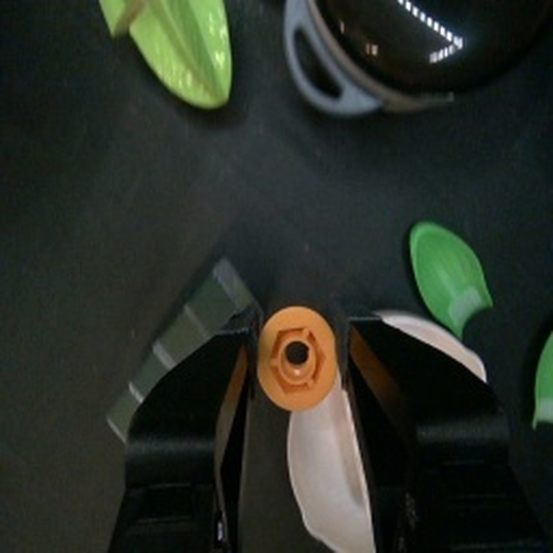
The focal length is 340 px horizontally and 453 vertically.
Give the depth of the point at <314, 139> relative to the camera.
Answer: 22.2 cm
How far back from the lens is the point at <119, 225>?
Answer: 23.3 cm
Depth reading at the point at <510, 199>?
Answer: 22.0 cm
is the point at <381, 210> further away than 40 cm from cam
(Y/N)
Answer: N
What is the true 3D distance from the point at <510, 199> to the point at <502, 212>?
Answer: 0.8 cm
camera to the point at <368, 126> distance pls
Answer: 22.1 cm
